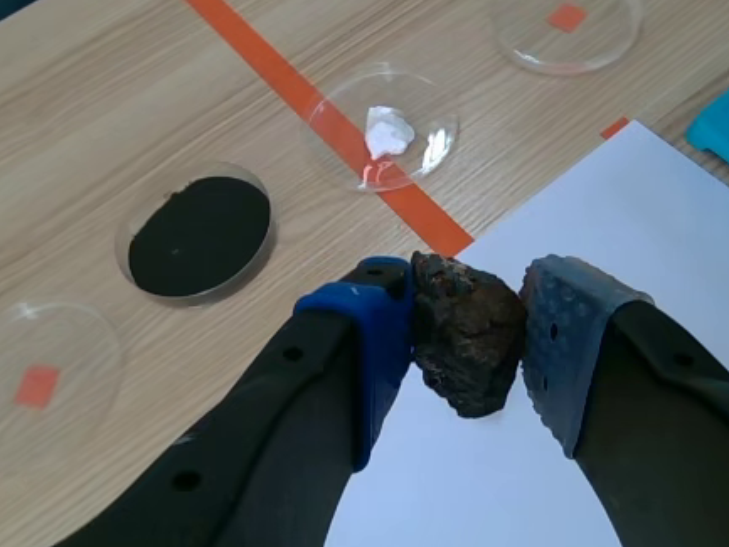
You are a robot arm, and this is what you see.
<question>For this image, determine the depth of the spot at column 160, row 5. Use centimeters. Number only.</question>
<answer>48.5</answer>
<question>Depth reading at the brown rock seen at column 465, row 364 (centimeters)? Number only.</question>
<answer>13.7</answer>
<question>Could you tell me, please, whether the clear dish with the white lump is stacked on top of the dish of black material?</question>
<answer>No, they sit apart.</answer>
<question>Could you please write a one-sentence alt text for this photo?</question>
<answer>A gripper holds a dark, rough lump above a white sheet on a wooden surface, with clear round dishes nearby.</answer>
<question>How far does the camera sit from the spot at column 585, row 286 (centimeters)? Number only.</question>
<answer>11.6</answer>
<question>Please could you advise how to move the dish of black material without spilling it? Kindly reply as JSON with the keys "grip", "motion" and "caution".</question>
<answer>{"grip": "hold the rim gently from opposite sides", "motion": "lift slowly and keep it level", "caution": "avoid tilting or squeezing, as the dish looks open and thin-walled"}</answer>
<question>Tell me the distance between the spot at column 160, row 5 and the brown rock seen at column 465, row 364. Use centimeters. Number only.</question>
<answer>43.9</answer>
